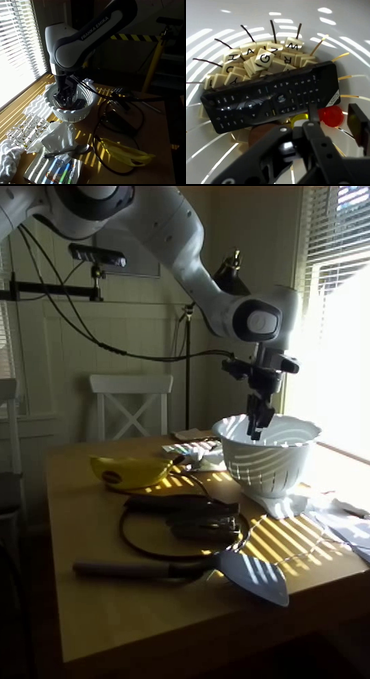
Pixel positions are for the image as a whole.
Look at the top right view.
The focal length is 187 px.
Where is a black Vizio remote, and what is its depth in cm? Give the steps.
Position in the image: (273, 97)
Edges: (207, 113), (338, 82)
Size in the image = sqrt((338 - 207)**2 + (113 - 82)**2) = 135 px
True size ~ 15.8 cm
Distance = focal length * true size / size in the image = 187 * 15.8 / 135 = 21.9 cm
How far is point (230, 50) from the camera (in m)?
0.214
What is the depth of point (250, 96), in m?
0.218
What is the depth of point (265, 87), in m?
0.217
